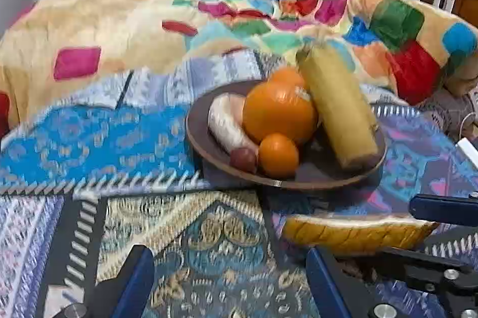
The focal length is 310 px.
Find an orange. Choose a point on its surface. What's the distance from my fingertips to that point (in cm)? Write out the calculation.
Where the fingertips would meet: pixel (230, 253), depth ≈ 13.1 cm
Orange: pixel (279, 160), depth ≈ 22.7 cm
Ahead = object depth - fingertip depth = 22.7 - 13.1 = 9.6 cm
Right of the fingertips ≈ 3.6 cm
Down from the fingertips ≈ -4.4 cm
Distance = sqrt(ahead^2 + right^2 + down^2) = sqrt(9.6^2 + 3.6^2 + (-4.4)^2) = 11.2 cm
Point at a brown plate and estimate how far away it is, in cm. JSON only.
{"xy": [318, 171], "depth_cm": 25.1}
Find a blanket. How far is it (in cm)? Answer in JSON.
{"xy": [80, 37], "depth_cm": 53.0}
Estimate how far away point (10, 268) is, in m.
0.17
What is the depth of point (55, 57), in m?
0.49
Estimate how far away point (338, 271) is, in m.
0.09
